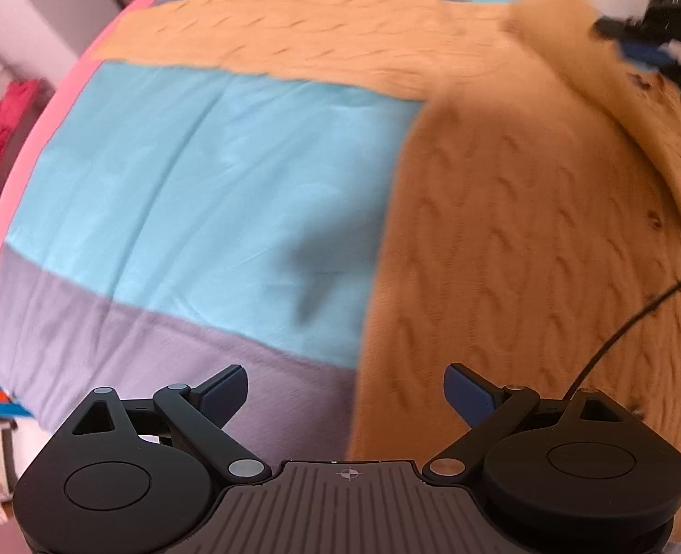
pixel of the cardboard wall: No cardboard wall in this image
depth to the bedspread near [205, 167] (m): 0.258
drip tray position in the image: No drip tray in this image
